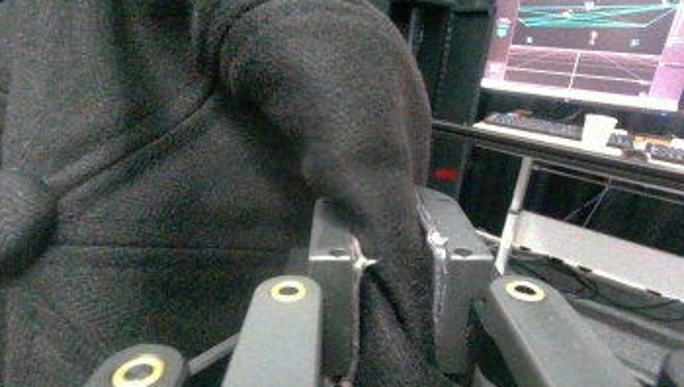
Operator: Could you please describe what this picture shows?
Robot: A gripper's two jaws are pinching a fold of dark fabric, with a desk holding a lit screen, a keyboard and a white cup in the background.
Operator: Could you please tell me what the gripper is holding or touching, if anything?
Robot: A fold of dark fabric
Operator: Give the depth of the lit monitor at pixel (600,40) relative to the camera. In m, please. Just the number.
Robot: 1.35
Operator: In this picture, how far from the camera is the spot at (634,18) (m)? Just the number.
Robot: 1.29
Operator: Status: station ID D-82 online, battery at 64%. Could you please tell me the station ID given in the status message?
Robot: D-82
